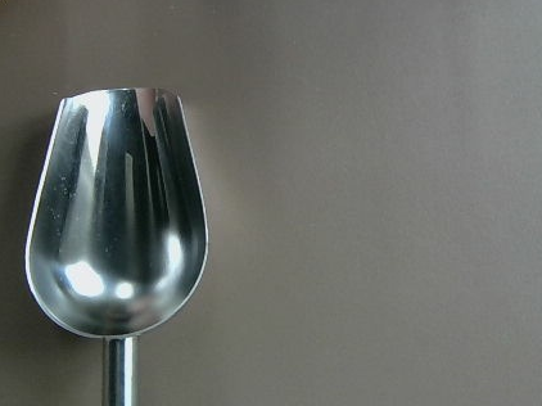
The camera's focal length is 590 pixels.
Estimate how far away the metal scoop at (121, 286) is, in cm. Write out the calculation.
True size ≈ 8.7 cm
Edges: (26, 265), (185, 300)
Size in pixels = √((185 − 26)² + (300 − 265)²) = 163 px
Depth = focal length × true size ÷ size in pixels = 590 × 8.7 ÷ 163 = 31.5 cm
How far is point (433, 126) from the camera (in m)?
0.37
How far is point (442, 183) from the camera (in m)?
0.36
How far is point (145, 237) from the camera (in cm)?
34.3
